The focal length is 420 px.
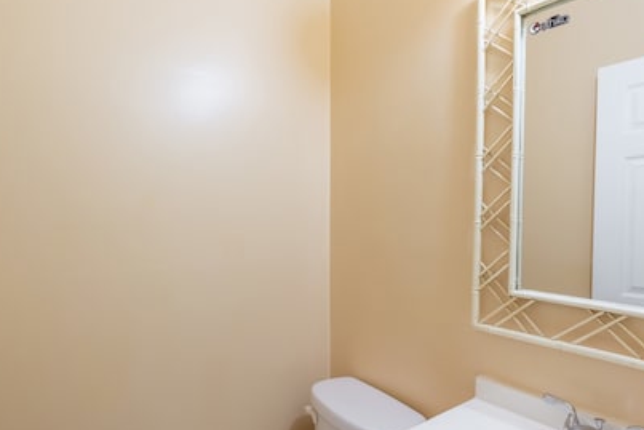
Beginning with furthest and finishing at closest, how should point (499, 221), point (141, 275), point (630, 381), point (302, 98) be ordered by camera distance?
point (302, 98) → point (141, 275) → point (499, 221) → point (630, 381)

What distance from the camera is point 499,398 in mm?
981

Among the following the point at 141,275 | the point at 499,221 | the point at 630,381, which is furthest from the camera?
the point at 141,275

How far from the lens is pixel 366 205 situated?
54.4 inches

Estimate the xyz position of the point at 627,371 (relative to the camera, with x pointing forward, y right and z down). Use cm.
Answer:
(79, 59, 30)

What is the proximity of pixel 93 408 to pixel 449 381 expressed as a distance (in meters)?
0.97

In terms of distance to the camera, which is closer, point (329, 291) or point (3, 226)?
point (3, 226)

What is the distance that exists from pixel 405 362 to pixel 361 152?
0.68 metres

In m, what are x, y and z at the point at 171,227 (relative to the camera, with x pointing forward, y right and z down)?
(1.24, -0.44, 0.04)

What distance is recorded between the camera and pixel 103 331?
3.80ft

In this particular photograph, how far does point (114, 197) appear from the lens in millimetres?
1165

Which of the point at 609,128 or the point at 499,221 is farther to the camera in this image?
the point at 499,221

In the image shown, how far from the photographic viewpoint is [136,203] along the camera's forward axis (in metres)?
1.19

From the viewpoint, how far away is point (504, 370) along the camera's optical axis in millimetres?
990

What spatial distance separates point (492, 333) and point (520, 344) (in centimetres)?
7

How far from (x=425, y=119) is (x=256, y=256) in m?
0.68

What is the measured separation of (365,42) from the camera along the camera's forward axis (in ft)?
4.52

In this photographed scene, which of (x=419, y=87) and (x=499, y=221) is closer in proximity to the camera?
(x=499, y=221)

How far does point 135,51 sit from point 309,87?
1.85 ft

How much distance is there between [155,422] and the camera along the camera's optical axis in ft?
4.02

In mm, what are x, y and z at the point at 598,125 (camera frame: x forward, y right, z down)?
(856, 577, -186)

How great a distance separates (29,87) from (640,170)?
138cm

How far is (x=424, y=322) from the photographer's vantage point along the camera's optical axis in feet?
3.91
